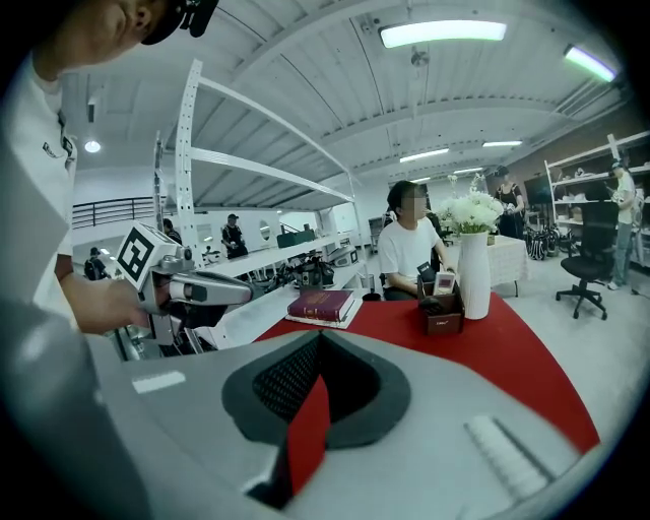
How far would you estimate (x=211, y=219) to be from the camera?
13.243 feet

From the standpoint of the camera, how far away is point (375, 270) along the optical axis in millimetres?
3693

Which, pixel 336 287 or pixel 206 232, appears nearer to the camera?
pixel 336 287

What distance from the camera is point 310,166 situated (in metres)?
1.61

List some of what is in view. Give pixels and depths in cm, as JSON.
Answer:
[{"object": "remote control", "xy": [445, 284], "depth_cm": 34.5}, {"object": "box", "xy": [445, 319], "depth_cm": 30.3}]

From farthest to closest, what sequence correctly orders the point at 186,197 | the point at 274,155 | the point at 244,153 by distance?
the point at 274,155
the point at 244,153
the point at 186,197

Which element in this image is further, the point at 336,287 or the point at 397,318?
the point at 336,287

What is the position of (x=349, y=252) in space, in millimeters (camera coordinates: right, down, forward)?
(340, -17, 1863)

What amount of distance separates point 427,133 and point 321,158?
299.6 cm

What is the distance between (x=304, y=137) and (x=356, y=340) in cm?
137.3

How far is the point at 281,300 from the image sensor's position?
1.11m

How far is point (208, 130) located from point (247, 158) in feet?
1.61

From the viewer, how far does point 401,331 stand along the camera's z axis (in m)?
0.38

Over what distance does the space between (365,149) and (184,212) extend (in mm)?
3969

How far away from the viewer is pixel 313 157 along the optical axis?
4.699ft

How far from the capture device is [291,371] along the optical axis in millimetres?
69

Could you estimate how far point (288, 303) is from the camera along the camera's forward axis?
3.359 ft

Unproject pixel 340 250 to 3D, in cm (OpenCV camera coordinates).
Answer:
(23.5, -4.4, 192.6)
